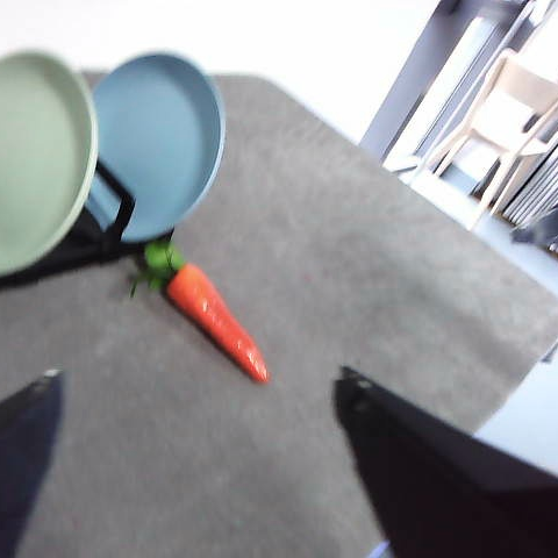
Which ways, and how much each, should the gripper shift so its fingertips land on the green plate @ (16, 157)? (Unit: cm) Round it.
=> 17 cm to the left / 1 cm up / 39 cm forward.
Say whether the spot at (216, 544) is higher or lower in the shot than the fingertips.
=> Lower.
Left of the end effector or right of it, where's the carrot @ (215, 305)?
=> Right.
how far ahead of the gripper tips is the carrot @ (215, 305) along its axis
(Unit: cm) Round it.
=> 37 cm.
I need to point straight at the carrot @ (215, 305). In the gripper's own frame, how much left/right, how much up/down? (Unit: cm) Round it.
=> 1 cm to the right / 14 cm down.
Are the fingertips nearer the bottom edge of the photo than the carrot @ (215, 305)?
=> Yes.
